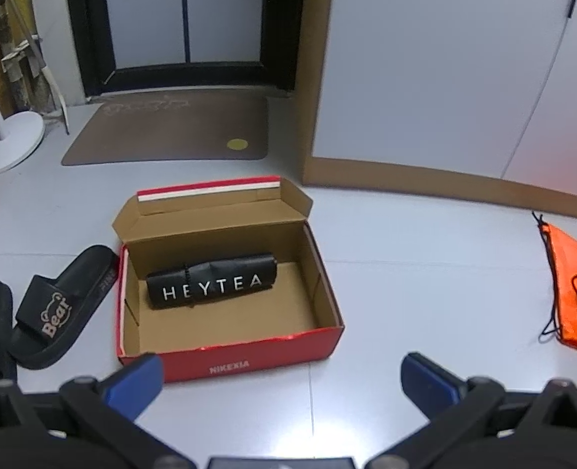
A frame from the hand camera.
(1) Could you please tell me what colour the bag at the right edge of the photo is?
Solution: The bag at the right edge is orange.
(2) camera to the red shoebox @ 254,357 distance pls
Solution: 46 centimeters
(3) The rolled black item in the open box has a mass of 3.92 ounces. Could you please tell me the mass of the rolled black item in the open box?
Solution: The rolled black item has a mass of 3.92 ounces.
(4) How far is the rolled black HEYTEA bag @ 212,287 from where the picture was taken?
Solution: 56 centimeters
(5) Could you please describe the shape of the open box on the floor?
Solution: Rectangular, with a raised flap
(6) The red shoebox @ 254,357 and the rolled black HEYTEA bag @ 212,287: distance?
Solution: 14 centimeters
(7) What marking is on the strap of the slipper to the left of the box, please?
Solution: A bear face and the word "Bear"
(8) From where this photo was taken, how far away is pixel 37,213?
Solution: 69 centimeters
